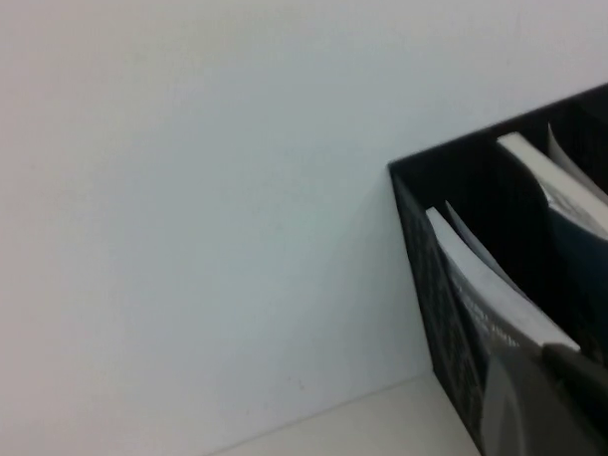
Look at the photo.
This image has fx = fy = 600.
<question>For the stand at column 449, row 177 and the book at column 578, row 212, which is farther from the camera?</question>
<answer>The stand.</answer>
<question>The surface at column 252, row 175: less than 1000 millimeters from camera? Answer yes or no.</question>
<answer>Yes.</answer>
<question>The surface at column 575, row 399 and the surface at column 377, row 56: how much farther off is the second one?</question>
<answer>The gap is 396 millimeters.</answer>
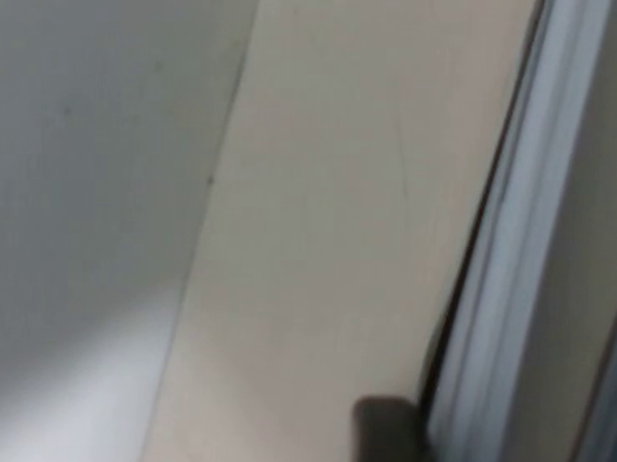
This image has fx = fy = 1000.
<question>For the beige panel at column 337, row 141 and the surface at column 118, row 204, which is farther from the camera?</question>
<answer>The beige panel at column 337, row 141.</answer>
<question>The light-coloured strip at column 551, row 141: less than 60 millimeters from camera? Answer yes or no.</question>
<answer>No.</answer>
<question>The surface at column 113, row 63 and the surface at column 264, row 178: how much farther off is the second one?</question>
<answer>The gap is 37 millimeters.</answer>
